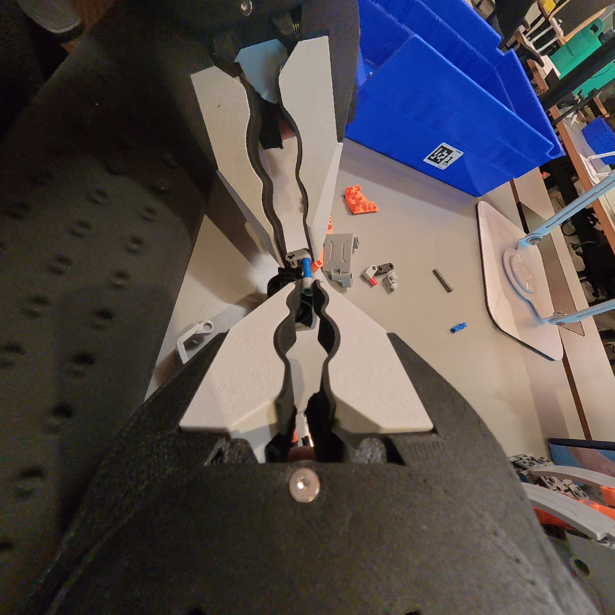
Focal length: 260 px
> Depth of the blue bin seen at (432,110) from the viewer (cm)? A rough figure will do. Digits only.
27
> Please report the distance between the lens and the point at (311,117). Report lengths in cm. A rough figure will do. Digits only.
13
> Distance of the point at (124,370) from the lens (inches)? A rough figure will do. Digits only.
5
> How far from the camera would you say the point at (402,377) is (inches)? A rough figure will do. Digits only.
3
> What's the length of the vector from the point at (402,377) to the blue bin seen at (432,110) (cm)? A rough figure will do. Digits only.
31
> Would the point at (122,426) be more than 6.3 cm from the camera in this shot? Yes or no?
Yes.
